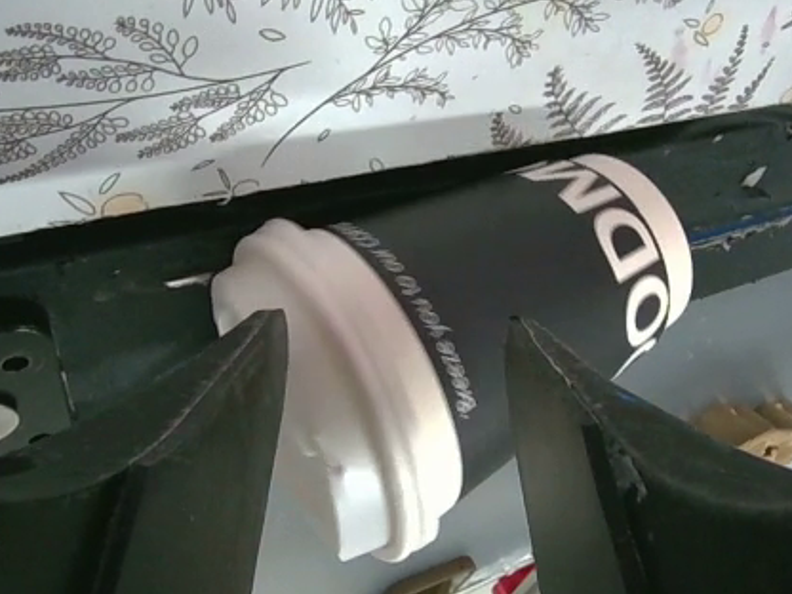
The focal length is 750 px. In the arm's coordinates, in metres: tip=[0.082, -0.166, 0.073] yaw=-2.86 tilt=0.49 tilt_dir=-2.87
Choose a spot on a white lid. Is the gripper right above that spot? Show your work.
White lid: at (368, 454)
Spot straight below the gripper: (282, 149)
Error right in the image ≈ -0.013 m, ignoring height (the point only appears right of the landing spot because of the viewpoint)
Error up in the image ≈ -0.023 m
Image right, in the arm's axes = (cos(yaw), sin(yaw)) = (cos(-2.86), sin(-2.86)) = (-0.961, -0.278)
Image up, in the arm's axes = (-sin(yaw), cos(yaw)) = (0.278, -0.961)
Move = error right × image right + error up × image up = -0.013 × (-0.961, -0.278) + (-0.023) × (0.278, -0.961) = (0.006, 0.026) m
New position = tip + move = (0.082, -0.166) + (0.006, 0.026) = (0.088, -0.140) m
Distance to move = √(0.006² + 0.026²) = 0.027 m
Lined up (within 0.02 m)? 0.027 ≥ 0.02, so no
